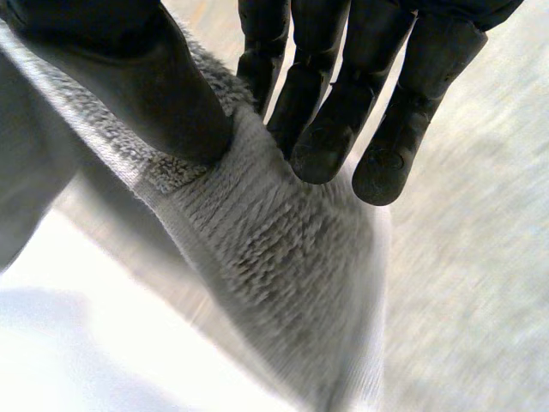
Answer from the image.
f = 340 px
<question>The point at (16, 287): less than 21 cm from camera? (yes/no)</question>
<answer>no</answer>
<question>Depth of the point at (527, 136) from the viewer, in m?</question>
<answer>0.521 m</answer>
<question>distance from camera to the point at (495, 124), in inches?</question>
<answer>21.2 in</answer>
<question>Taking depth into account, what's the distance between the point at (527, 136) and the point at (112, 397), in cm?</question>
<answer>71.4 cm</answer>
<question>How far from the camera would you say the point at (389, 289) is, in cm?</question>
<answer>56.5 cm</answer>
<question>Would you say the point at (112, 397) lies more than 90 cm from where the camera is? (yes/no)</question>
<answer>no</answer>
